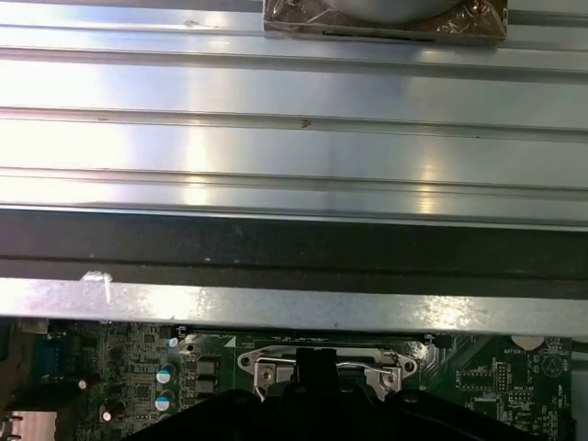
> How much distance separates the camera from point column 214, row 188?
I'd estimate 241 millimetres.
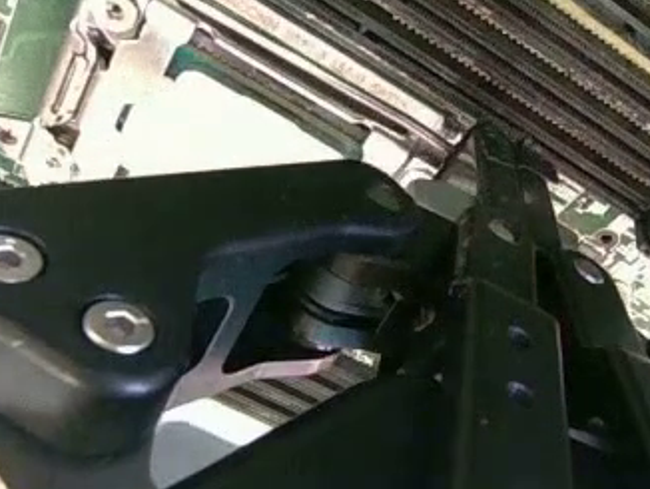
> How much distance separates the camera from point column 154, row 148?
I'd estimate 176 millimetres.
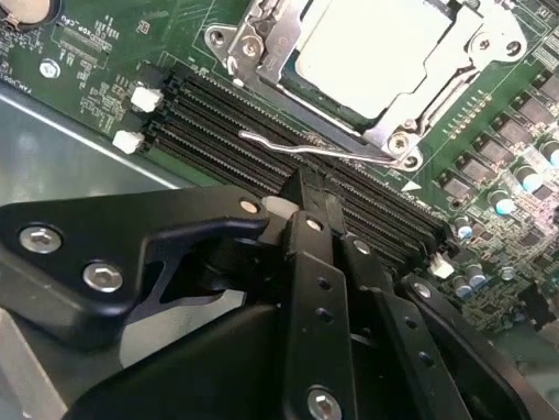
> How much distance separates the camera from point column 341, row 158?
I'd estimate 189 millimetres.
